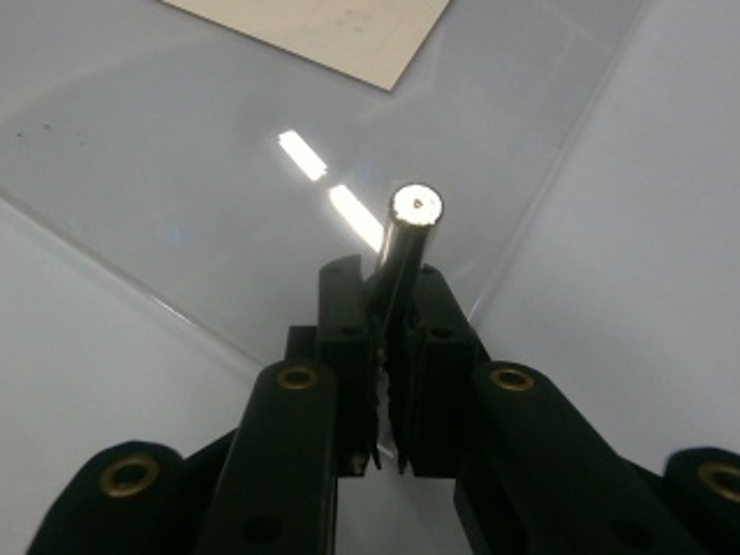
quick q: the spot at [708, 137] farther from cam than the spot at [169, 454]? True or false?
true
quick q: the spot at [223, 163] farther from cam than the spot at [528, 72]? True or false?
false
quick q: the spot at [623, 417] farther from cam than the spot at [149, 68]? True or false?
false
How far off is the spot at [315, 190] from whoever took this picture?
13.7 centimeters
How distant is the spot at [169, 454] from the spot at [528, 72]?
15.2 centimeters
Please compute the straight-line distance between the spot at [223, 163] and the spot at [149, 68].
4.5 centimeters
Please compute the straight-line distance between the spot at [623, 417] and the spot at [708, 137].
9.2 centimeters
